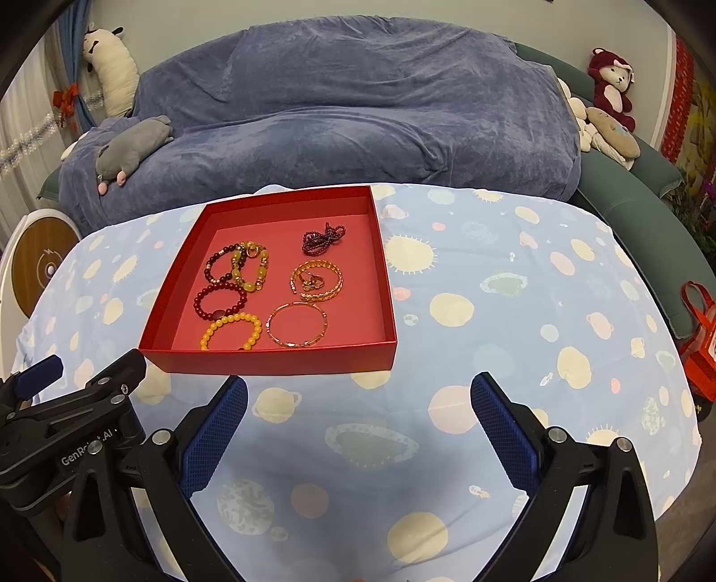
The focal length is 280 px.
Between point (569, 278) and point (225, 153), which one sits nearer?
point (569, 278)

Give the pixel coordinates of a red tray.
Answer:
(269,361)

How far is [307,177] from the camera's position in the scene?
78.6 cm

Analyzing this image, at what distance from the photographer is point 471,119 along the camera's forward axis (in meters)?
0.815

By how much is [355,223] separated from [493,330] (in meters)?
0.224

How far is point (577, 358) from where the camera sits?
23.2 cm

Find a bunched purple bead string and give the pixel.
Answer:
[322, 237]

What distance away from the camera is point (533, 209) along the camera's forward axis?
408mm

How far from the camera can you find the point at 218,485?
172 mm

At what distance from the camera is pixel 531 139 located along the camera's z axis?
76.2cm

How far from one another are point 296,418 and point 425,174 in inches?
32.24

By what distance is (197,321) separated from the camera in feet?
0.897

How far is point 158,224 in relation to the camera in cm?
40.6

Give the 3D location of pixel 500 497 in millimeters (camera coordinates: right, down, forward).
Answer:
(114, 157, 160)

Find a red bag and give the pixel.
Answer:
[703,345]

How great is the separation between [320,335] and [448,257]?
0.596 feet

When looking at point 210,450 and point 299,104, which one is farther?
point 299,104

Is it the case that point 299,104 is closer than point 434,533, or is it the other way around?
point 434,533

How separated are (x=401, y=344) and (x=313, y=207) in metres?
0.227

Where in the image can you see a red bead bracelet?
[219, 300]

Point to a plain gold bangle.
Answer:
(298,329)

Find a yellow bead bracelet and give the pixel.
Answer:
(231, 331)

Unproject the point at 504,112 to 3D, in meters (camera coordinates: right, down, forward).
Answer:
(0.572, -0.747, 0.798)
